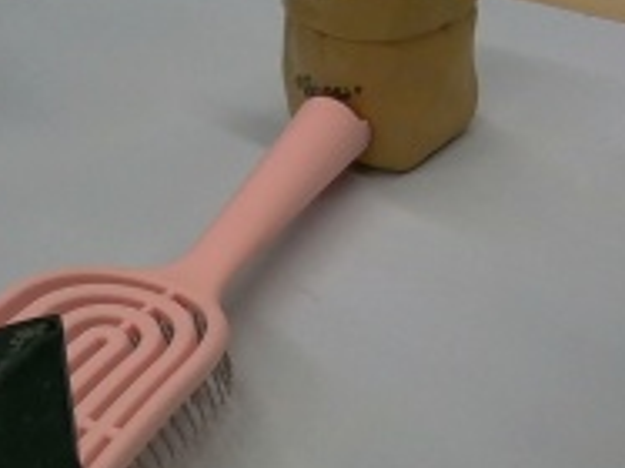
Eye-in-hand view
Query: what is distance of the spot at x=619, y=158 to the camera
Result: approximately 29.5 centimetres
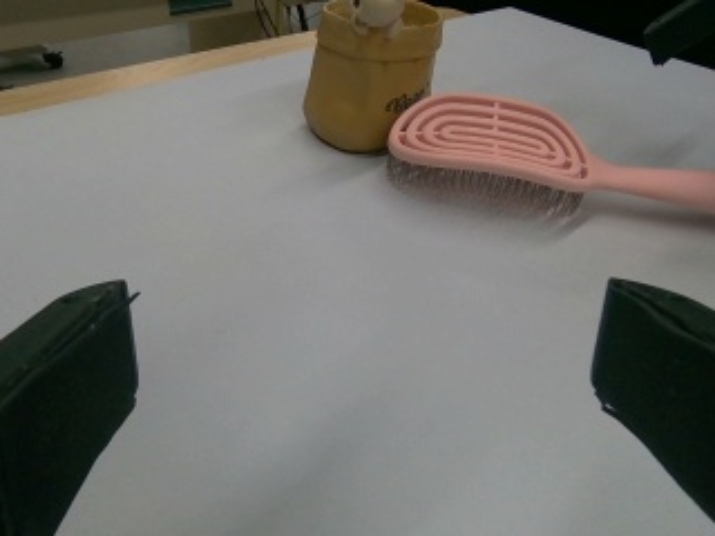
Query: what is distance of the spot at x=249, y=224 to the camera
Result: approximately 25.2 centimetres
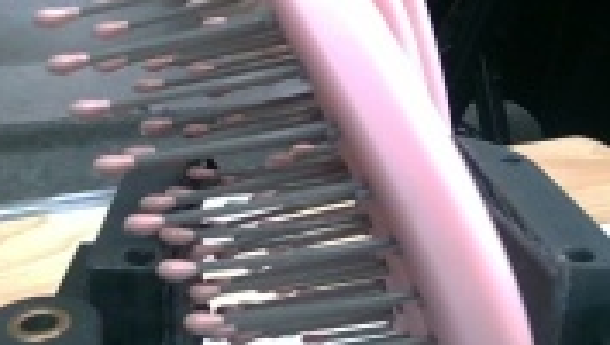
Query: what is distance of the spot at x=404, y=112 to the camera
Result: approximately 7.3 centimetres
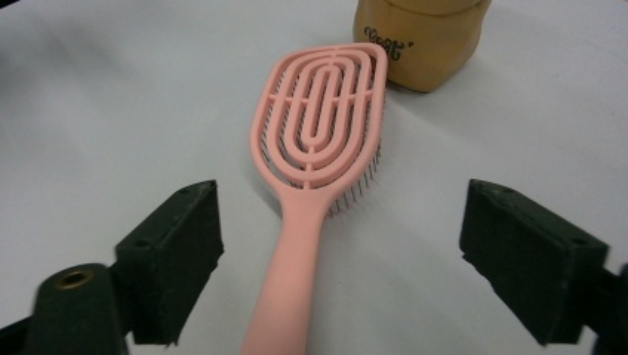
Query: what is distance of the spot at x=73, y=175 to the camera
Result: approximately 22.1 centimetres
